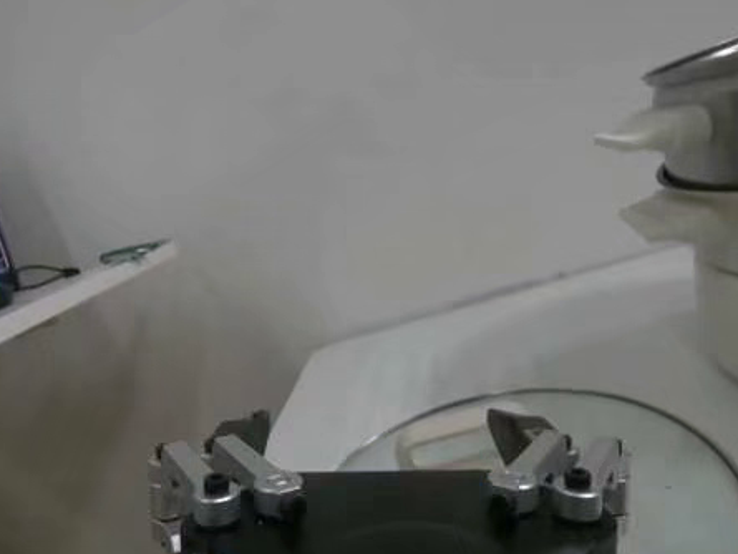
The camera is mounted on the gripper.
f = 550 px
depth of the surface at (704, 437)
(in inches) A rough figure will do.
13 in
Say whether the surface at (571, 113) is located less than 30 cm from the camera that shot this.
no
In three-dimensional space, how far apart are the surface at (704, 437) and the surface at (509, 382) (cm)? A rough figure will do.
17 cm
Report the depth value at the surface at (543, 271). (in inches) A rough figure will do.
28 in
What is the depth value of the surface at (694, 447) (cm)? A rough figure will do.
34 cm
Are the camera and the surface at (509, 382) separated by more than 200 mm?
yes
